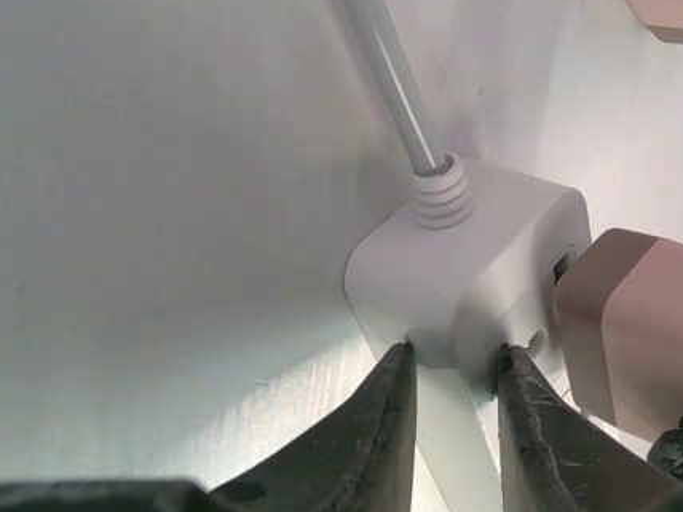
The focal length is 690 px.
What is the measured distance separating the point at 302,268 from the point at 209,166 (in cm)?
3.0

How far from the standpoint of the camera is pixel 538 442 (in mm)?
87

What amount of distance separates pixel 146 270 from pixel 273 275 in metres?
0.026

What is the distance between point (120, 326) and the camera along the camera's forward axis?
0.121 meters

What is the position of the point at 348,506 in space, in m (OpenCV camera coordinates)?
(0.001, 0.024, 0.066)

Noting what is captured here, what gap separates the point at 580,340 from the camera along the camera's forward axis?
0.134 m

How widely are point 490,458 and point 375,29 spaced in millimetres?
97

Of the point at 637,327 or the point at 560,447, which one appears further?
the point at 637,327

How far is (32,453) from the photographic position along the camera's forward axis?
117mm

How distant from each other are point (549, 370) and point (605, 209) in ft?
0.284

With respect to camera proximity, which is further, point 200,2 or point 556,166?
point 556,166

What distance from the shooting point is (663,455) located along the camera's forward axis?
11.3 centimetres

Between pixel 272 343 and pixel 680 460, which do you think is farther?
pixel 272 343

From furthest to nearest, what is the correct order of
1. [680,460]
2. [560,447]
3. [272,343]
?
1. [272,343]
2. [680,460]
3. [560,447]

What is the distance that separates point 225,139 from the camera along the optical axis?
0.403 ft

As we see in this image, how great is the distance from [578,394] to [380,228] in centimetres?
5.8

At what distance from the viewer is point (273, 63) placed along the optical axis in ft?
0.408

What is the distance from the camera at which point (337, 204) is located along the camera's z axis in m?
0.142

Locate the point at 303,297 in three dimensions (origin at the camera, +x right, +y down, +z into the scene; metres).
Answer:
(-0.007, 0.009, 0.144)

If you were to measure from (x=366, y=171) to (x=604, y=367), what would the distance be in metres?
0.064

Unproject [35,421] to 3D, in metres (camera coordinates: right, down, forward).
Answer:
(-0.047, 0.026, 0.116)

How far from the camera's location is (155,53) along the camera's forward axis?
11.1cm

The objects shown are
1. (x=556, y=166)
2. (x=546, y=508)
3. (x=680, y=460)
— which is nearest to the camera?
(x=546, y=508)
